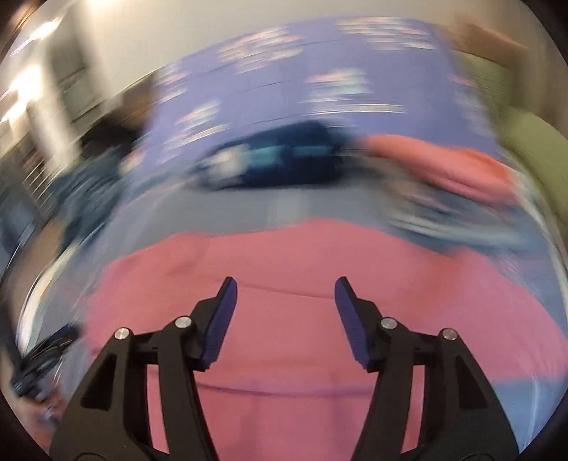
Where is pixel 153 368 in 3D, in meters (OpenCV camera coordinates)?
(-0.136, 0.150, 0.159)

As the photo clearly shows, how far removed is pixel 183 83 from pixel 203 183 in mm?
797

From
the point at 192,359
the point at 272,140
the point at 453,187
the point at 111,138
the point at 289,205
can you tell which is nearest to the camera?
the point at 192,359

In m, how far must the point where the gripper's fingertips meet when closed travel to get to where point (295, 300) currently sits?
0.08

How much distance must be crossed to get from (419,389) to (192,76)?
1.26m

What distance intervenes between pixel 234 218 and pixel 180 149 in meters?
0.56

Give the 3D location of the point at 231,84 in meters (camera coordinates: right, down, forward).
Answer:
(-0.222, -0.591, 0.767)

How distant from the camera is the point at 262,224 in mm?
292

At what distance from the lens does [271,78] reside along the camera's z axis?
0.70 m

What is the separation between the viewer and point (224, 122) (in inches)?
27.58

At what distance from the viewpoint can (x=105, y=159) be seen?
0.70m

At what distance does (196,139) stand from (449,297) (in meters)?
0.81

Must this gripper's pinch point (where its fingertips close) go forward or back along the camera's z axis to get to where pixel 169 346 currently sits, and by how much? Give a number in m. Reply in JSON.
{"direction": "back", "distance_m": 0.069}

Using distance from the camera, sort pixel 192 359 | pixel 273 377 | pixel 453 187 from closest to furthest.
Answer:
pixel 192 359 → pixel 273 377 → pixel 453 187

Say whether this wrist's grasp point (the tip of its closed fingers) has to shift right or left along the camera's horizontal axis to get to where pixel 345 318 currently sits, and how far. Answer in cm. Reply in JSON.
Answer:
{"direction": "right", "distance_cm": 2.9}

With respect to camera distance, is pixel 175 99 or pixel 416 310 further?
pixel 175 99

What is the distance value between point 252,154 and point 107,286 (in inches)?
13.56

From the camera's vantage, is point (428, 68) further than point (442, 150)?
Yes

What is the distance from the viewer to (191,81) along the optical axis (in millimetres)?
832

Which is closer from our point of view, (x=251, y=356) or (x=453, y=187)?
(x=251, y=356)

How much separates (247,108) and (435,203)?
698mm

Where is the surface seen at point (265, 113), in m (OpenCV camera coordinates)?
(-0.063, -0.370, 0.660)

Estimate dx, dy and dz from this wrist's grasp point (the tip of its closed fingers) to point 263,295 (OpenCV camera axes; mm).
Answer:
(-22, 35, 83)

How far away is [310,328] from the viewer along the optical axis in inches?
7.03

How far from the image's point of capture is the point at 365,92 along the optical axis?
0.61 metres

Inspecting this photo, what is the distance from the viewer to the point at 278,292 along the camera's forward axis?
212 millimetres

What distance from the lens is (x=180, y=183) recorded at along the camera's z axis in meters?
0.52
